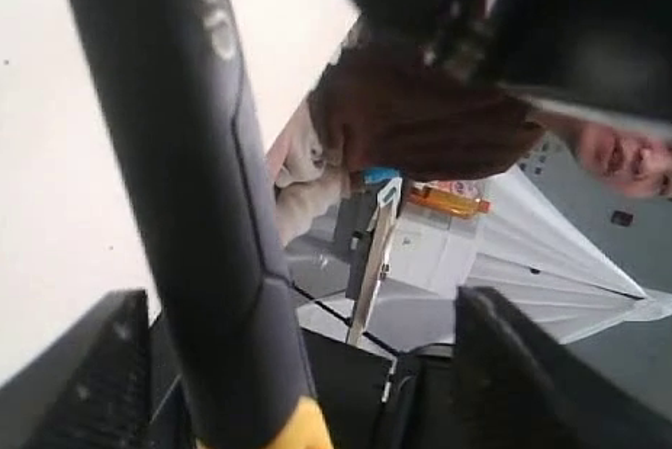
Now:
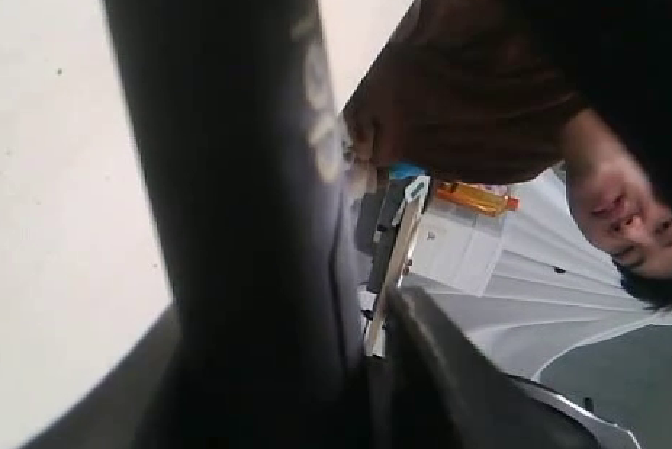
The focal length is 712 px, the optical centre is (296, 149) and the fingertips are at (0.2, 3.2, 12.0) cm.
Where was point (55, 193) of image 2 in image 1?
[7, 171]
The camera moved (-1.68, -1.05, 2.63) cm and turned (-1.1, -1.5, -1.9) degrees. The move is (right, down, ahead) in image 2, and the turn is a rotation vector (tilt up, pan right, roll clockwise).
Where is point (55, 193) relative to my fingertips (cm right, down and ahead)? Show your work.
In image 1: (7, 171)
Lens distortion: small
Without the rotation = (7, 171) rotated by (1.1, 1.5, 1.9) degrees = (28, 148)
Shift in y = 148 − 193 = -45 px
Pixels from centre = 148 − 149 = -1 px
Depth = (focal length × move down − pixels from centre × move ahead) / shift = (712 × (-1.05) − (-1) × 2.63) / (-45) = (-747.6 − (-2.63)) / (-45) = -744.97 / (-45) = 16.6 cm
Right of the camera = (x − centre x) × depth / focal length = (55 − 296) × 16.6 / 712 = -5.6 cm
Down from the camera = (y − centre y) × depth / focal length = (193 − 149) × 16.6 / 712 = 1.0 cm
From the fingertips = (right, down, depth) − fingertips = (-5.6, 1.0, 16.6) − (0.2, 3.2, 12.0) = (-5.8, -2.2, 4.6) cm
Is that point where the fingertips would close? no
